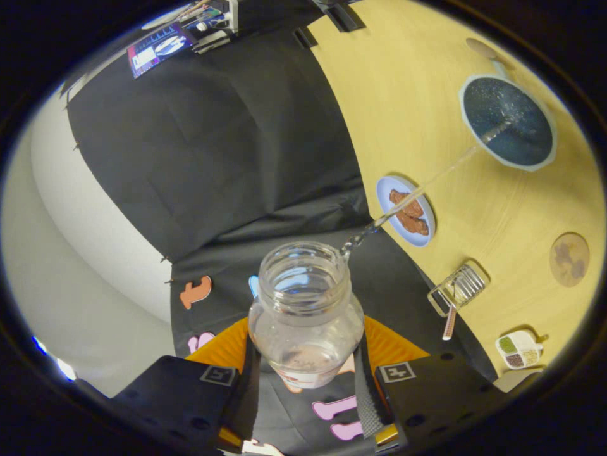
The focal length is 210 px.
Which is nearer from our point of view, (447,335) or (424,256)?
(447,335)

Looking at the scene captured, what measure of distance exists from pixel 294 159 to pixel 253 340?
1050 mm

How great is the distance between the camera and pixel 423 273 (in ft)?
2.04

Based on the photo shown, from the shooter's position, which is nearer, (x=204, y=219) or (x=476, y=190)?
(x=476, y=190)

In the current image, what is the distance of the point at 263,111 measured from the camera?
0.80 m

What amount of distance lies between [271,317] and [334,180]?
1143 millimetres

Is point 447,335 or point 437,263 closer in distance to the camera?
point 447,335

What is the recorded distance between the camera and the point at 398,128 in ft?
1.07

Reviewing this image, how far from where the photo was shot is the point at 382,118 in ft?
1.15

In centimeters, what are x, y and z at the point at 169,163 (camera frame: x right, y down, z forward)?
(-72.3, -40.3, 89.8)

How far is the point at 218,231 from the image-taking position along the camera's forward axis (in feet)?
4.33

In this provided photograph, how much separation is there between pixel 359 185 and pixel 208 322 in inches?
46.29

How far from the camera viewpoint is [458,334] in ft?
1.43

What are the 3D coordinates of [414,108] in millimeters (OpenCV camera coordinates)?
(177, -225, 247)

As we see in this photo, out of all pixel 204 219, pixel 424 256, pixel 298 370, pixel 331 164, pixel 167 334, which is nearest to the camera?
pixel 298 370

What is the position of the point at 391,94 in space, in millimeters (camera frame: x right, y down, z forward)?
(153, -279, 273)

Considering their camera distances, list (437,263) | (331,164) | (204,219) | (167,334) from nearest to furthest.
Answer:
(437,263), (331,164), (204,219), (167,334)

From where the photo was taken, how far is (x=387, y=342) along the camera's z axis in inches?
3.65

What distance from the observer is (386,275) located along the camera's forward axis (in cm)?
69.6

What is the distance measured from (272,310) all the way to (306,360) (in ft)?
0.13

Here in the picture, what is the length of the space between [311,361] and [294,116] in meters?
1.02

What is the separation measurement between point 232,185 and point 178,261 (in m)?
0.92

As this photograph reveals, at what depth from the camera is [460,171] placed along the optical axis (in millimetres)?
233
